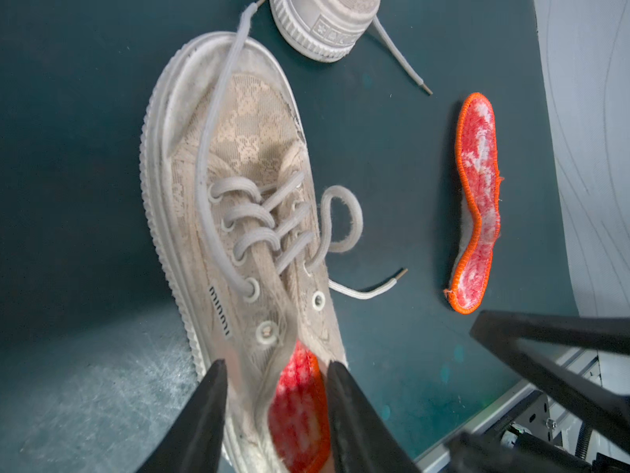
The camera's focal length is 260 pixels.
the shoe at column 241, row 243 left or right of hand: left
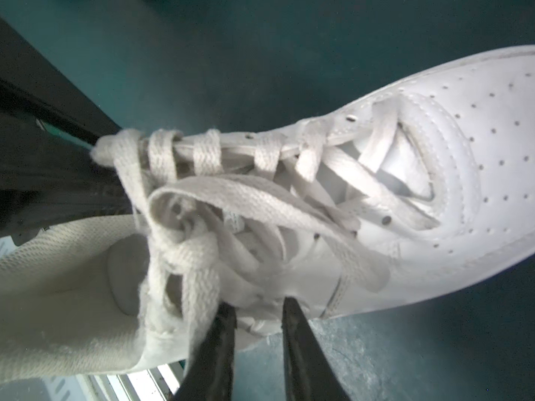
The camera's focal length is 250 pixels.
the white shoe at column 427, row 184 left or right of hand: right
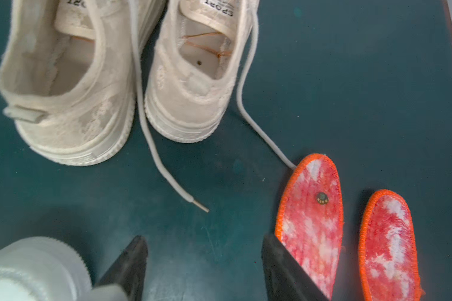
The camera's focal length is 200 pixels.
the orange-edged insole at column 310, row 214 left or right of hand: right
